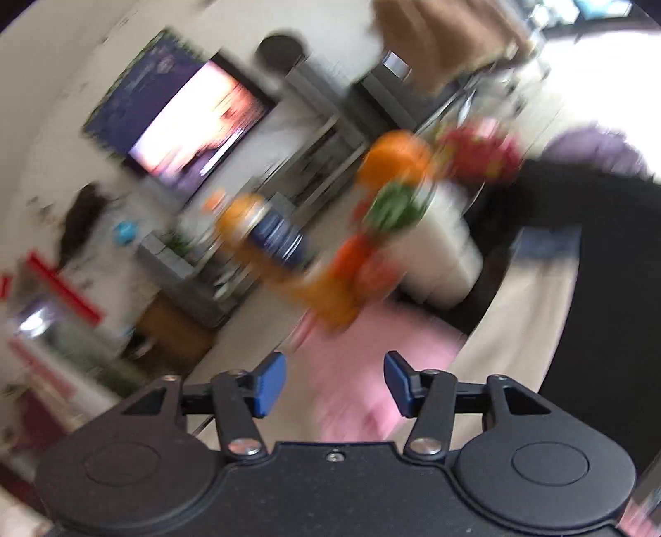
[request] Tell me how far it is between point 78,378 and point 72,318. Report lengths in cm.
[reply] About 89.5 cm, straight-line.
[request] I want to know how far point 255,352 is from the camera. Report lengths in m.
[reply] Approximately 1.648 m.
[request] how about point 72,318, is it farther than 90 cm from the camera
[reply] yes
